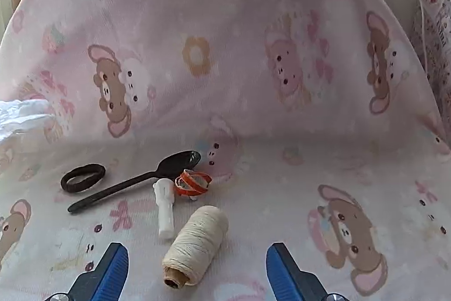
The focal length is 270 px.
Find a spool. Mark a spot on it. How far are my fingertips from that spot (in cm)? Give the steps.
Where the fingertips would meet: pixel (199, 251), depth ≈ 12.9 cm
Spool: pixel (194, 248), depth ≈ 13.9 cm
Forward = object depth - fingertip depth = 13.9 - 12.9 = 1.0 cm
Right of the fingertips ≈ -0.3 cm
Down from the fingertips ≈ 0.1 cm
Total distance = √(forward² + right² + down²) = √(1.0² + (-0.3)² + 0.1²) = 1.0 cm
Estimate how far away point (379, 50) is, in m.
0.190
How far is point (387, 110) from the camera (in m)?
0.215
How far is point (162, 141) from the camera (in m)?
0.265
